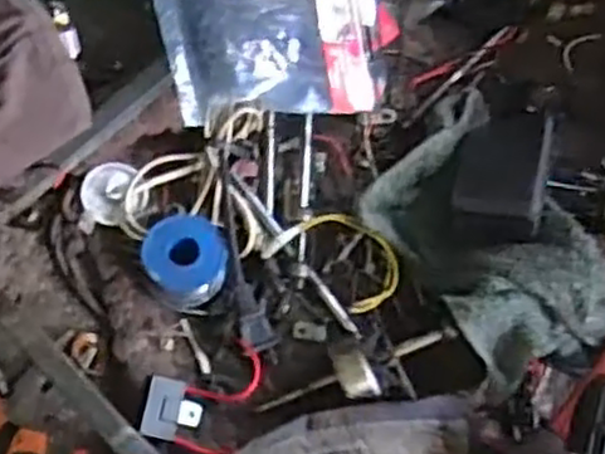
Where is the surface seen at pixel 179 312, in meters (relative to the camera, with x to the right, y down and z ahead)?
(-0.082, 0.057, 0.561)

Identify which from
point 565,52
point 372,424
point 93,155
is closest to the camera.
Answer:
point 372,424

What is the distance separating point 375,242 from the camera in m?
0.57

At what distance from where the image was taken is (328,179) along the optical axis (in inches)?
23.88

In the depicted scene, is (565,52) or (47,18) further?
(565,52)

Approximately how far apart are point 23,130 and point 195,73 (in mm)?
121

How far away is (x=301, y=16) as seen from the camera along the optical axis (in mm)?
611

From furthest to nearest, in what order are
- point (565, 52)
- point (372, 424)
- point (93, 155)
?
1. point (565, 52)
2. point (93, 155)
3. point (372, 424)

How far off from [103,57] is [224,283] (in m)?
0.21

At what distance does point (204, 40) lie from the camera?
0.56 m

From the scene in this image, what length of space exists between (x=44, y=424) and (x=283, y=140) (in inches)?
10.05

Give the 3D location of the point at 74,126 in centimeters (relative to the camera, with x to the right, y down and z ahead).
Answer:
(-14.5, -6.4, 53.2)

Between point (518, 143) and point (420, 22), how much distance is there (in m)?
0.12

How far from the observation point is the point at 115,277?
0.57m

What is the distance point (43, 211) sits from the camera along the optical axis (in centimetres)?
58.0

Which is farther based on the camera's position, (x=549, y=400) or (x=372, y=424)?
(x=549, y=400)

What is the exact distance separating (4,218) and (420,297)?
27.9cm

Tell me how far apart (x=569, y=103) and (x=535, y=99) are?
0.099ft

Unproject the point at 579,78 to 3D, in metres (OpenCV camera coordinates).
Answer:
(0.203, -0.110, 0.646)

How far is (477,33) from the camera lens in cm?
66.2

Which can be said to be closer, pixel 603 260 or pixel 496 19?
pixel 603 260

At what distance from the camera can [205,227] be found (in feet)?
1.84

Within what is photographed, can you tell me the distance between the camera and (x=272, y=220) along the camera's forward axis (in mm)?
574
